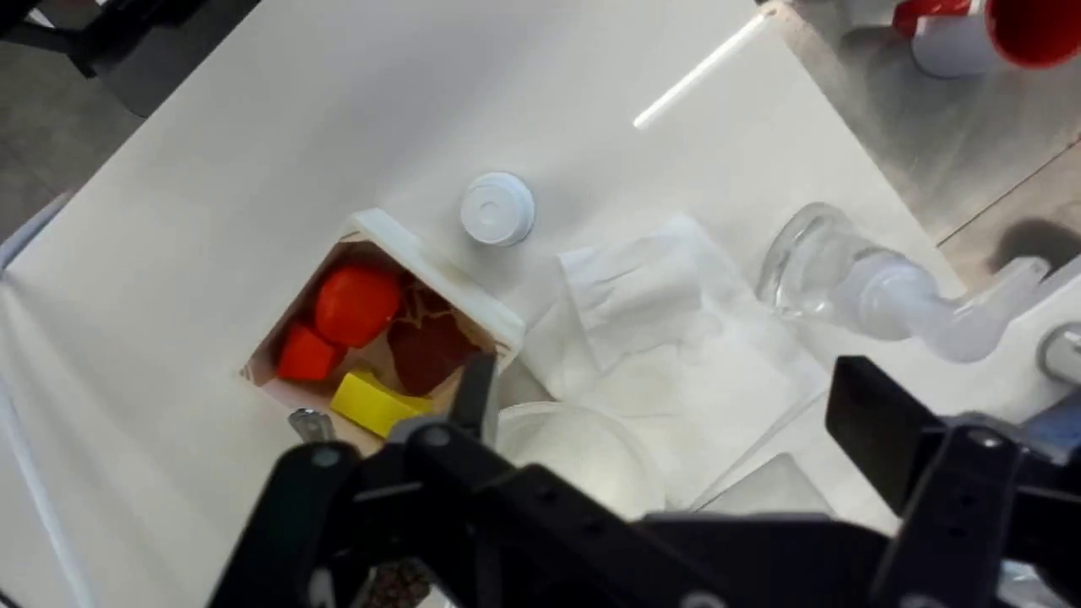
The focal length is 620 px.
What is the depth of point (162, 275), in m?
0.445
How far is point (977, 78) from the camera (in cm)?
57.4
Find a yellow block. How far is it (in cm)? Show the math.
Position in the image: (366, 402)
Edges: (370, 429), (388, 389)
Size in the image = √((388 − 370)² + (429 − 389)²) = 44 px
Actual size ≈ 3.2 cm
Depth = focal length × actual size / size in the image = 620 × 3.2 / 44 = 45.1 cm
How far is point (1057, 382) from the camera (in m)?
0.458
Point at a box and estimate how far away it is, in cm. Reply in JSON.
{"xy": [490, 315], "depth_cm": 40.0}
